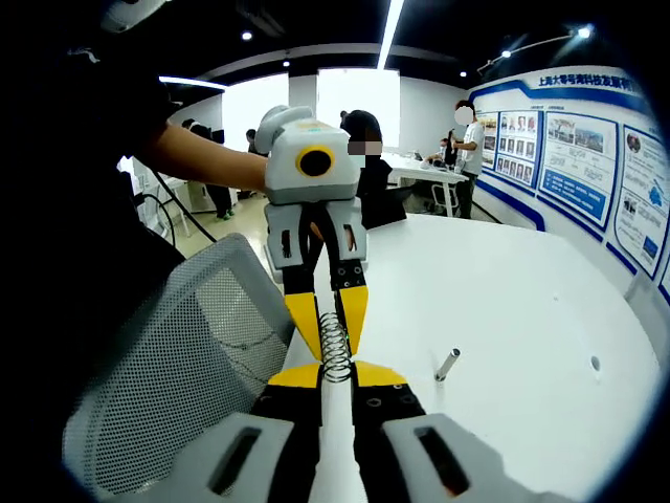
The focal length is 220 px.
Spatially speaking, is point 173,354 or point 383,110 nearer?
point 173,354

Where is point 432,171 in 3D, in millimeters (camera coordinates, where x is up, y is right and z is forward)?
(868, 929, 1926)

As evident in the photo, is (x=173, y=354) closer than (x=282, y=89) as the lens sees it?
Yes

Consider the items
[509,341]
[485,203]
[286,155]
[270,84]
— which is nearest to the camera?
[286,155]

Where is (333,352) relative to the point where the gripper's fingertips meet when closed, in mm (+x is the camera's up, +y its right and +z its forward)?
(3, -7, 4)

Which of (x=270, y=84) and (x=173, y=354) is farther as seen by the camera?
(x=270, y=84)

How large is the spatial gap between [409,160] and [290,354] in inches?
119.77

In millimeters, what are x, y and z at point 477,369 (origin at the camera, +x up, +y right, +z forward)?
(-159, 200, 243)

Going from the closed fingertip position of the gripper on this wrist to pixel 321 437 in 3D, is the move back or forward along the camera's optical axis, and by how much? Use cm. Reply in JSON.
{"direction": "forward", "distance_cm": 5.7}

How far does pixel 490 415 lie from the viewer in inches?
6.95

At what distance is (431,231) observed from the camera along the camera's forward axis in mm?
647

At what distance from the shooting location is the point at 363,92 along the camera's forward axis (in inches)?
140.20

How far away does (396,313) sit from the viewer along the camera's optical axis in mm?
355

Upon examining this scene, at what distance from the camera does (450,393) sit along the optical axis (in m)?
0.219

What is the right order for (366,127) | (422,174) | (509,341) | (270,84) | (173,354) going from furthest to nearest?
1. (270,84)
2. (422,174)
3. (366,127)
4. (509,341)
5. (173,354)

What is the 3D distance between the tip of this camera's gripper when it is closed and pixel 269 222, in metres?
0.122

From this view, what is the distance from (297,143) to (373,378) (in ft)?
0.500

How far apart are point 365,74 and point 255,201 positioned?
3.435 metres

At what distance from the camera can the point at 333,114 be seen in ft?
12.707

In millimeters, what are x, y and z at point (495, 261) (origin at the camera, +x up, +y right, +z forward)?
(-6, 425, 491)

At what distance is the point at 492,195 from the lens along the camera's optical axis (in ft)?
9.795

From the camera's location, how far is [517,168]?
2.180 meters

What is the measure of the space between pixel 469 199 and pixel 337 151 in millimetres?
2498

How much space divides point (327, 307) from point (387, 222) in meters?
0.422

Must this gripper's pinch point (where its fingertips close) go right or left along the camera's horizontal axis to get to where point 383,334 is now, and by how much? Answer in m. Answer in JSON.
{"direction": "right", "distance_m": 0.064}

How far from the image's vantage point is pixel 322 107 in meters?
3.810

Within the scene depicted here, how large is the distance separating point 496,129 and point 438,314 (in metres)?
3.980
